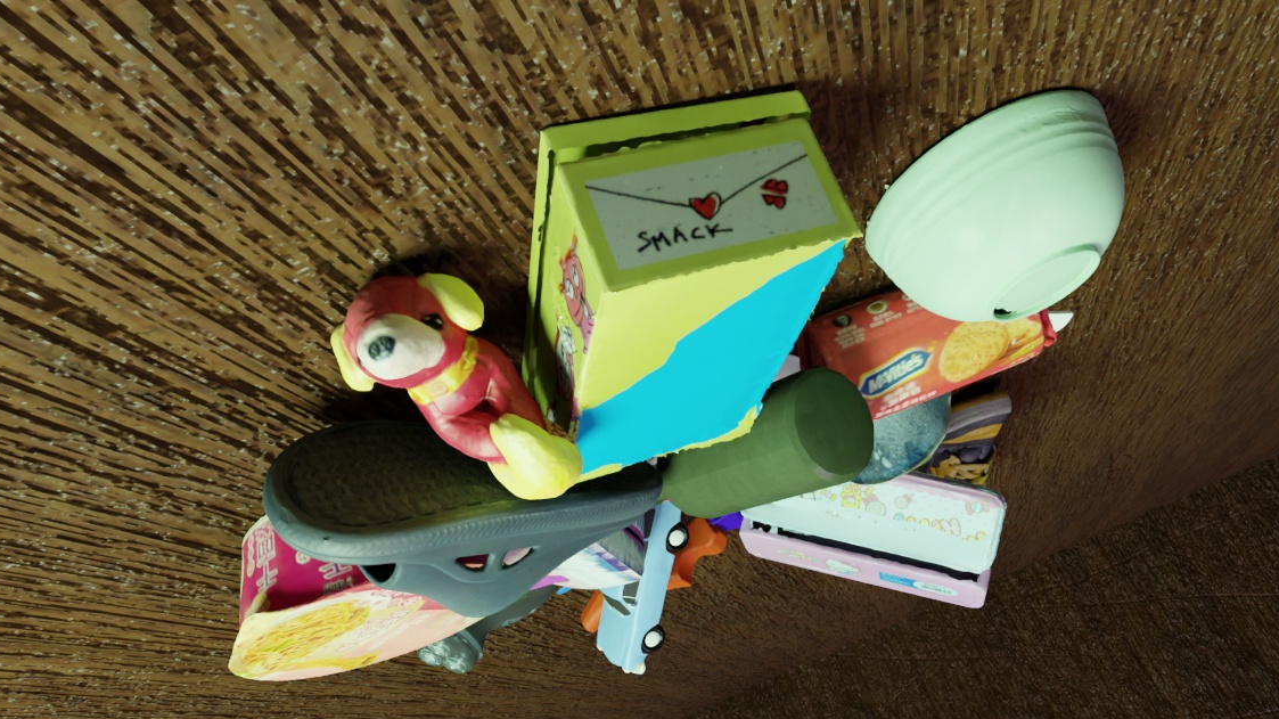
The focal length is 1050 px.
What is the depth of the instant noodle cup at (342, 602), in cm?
67.3
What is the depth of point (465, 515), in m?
0.553
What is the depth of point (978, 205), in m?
0.550
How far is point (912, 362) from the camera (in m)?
0.646
